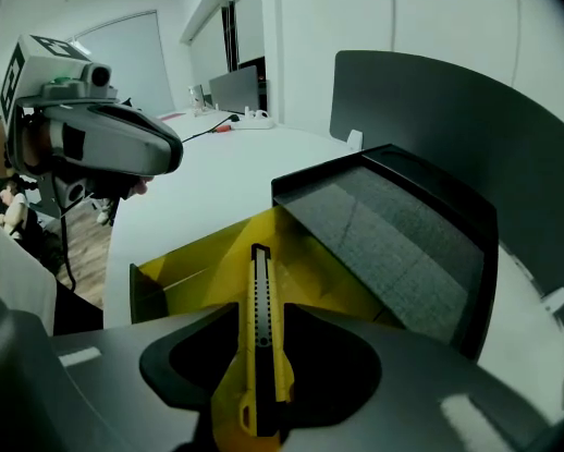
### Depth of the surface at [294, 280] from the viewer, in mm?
That's 161mm.

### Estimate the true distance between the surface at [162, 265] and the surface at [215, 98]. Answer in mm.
1447mm or so.

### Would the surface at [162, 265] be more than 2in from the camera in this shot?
Yes.

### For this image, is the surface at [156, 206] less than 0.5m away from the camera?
Yes.

